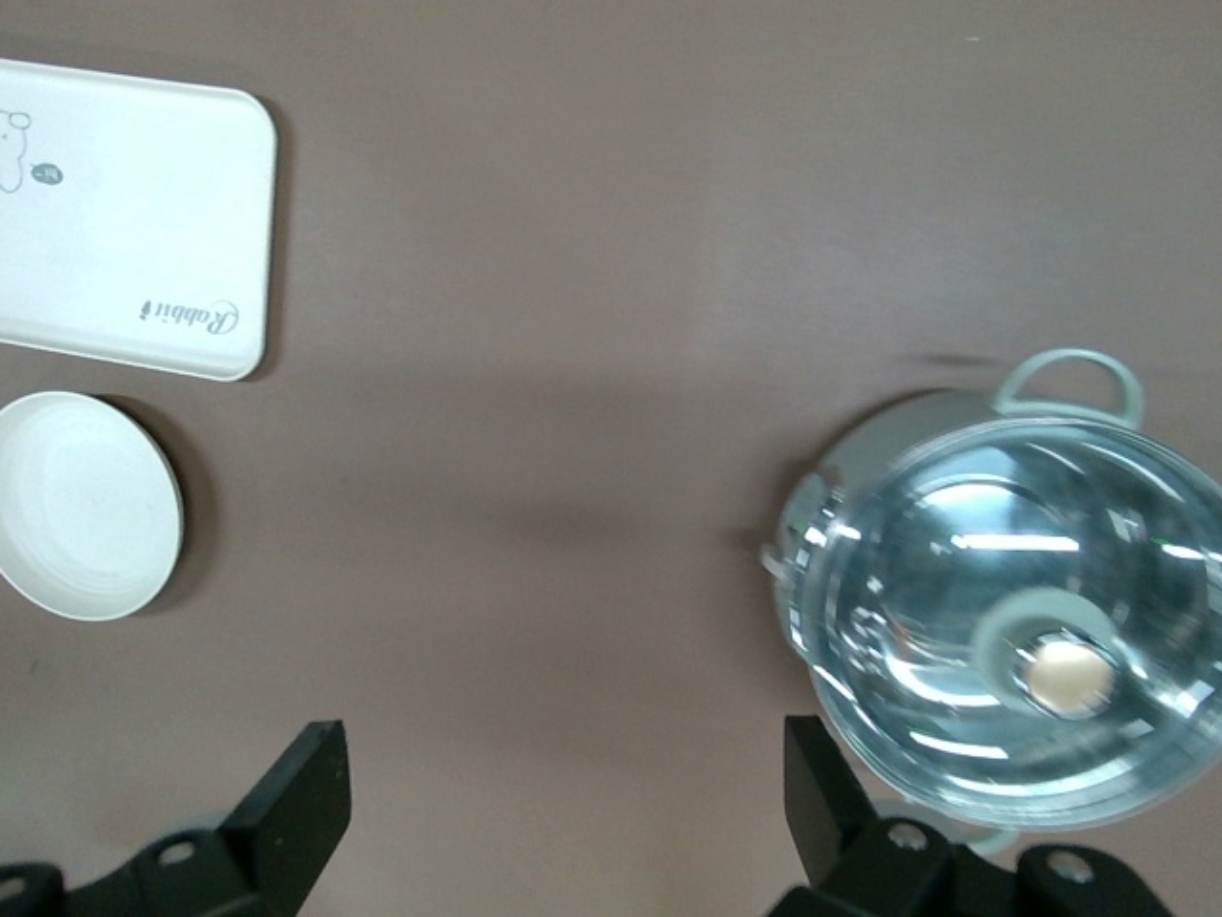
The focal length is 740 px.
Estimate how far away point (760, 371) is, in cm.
53.1
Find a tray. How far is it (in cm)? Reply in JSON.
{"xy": [126, 211], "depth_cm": 58.0}
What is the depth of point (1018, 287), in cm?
49.4
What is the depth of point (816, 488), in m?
0.464
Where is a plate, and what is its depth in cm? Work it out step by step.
Position in the image: (86, 501)
Edges: (92, 398), (92, 621)
Apparent size = 621 - 398 = 223 px
True size ≈ 20.0 cm
Distance = focal length · true size / apparent size = 740 · 20.0 / 223 = 66.4 cm
